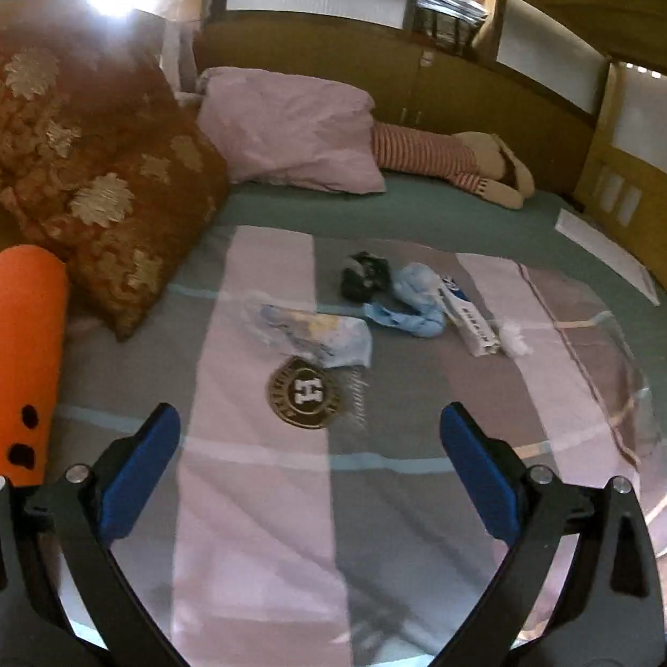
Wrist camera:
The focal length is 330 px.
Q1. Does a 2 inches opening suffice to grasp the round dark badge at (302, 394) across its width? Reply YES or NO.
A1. NO

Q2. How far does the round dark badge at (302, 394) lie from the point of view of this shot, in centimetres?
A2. 32.0 centimetres

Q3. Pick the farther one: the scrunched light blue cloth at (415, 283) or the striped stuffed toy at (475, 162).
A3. the striped stuffed toy

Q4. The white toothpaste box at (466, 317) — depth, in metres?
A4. 0.403 metres

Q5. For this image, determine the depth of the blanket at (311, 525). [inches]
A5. 8.9 inches

